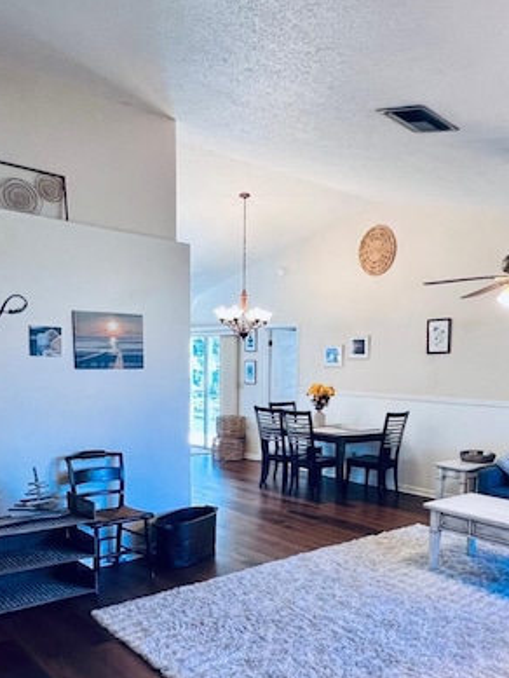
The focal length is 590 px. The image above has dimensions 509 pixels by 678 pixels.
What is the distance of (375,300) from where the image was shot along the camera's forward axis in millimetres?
7654

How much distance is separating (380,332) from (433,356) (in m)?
0.87

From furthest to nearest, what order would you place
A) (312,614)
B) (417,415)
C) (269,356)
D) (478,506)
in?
(269,356) → (417,415) → (478,506) → (312,614)

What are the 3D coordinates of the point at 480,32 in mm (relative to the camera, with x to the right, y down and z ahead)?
(896, -1156, 2390)

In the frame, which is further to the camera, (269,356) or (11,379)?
(269,356)

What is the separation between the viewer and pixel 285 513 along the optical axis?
19.5 ft

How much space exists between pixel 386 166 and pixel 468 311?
2.51 metres

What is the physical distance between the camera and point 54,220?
4451mm

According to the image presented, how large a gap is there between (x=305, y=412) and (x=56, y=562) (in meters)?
4.17

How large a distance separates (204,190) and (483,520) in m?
4.76

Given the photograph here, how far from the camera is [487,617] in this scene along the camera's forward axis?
317 cm

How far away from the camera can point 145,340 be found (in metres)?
4.78

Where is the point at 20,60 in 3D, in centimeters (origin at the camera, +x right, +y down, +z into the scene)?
(-140, -167, 430)

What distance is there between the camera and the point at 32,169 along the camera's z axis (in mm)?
4455

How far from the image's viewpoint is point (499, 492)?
15.6 feet

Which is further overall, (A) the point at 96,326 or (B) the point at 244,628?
(A) the point at 96,326

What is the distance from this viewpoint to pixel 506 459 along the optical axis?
4967mm

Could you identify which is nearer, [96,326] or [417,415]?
[96,326]

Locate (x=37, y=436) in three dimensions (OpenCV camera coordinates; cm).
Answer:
(-146, 73, 428)

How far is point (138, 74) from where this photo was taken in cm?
412

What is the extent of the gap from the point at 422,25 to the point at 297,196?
482 cm

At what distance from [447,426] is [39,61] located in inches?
201

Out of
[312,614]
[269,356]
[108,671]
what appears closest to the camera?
[108,671]
